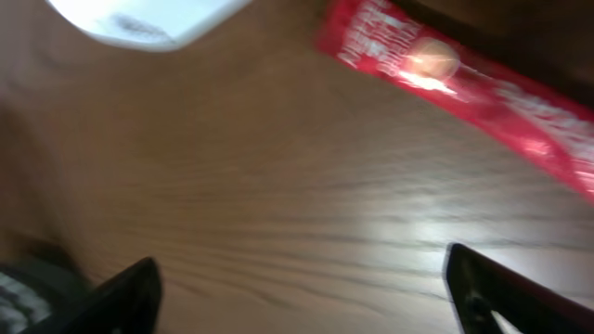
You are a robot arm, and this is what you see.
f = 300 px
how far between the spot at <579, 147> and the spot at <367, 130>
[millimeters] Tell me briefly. approx 81 mm
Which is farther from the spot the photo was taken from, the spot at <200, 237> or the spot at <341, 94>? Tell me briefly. It's the spot at <200, 237>.
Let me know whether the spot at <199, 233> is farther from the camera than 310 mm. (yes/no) no
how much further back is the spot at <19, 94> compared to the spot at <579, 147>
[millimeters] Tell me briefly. Roughly 191 mm.
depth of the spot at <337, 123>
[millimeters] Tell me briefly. The depth is 158 mm.
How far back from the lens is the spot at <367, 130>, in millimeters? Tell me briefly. Approximately 152 mm.
